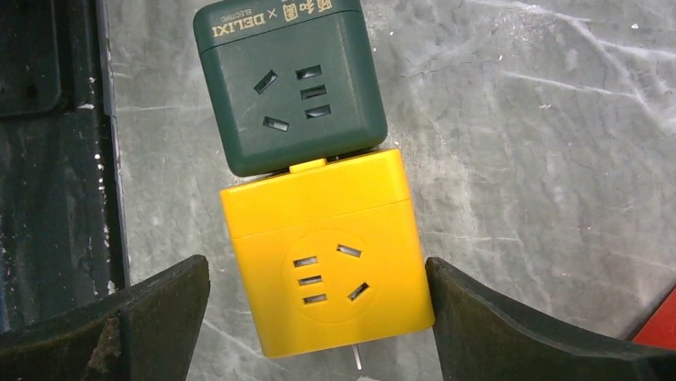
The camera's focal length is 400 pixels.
distance from camera to the yellow cube socket at pixel (321, 222): 12 centimeters
the dark green cube adapter at pixel (284, 49) sideways correction: left by 1 centimeter
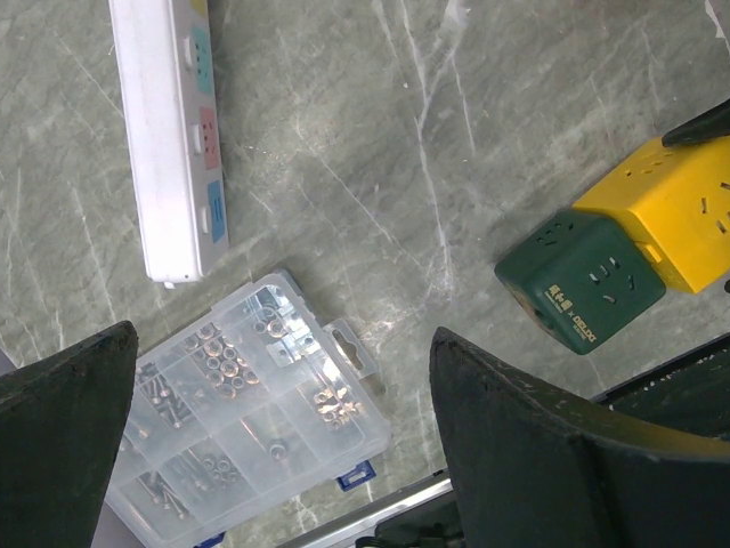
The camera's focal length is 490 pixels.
distance from camera to the green cube at pixel (577, 274): 26 centimeters
the green cube at pixel (577, 274) sideways correction: right by 15 centimeters
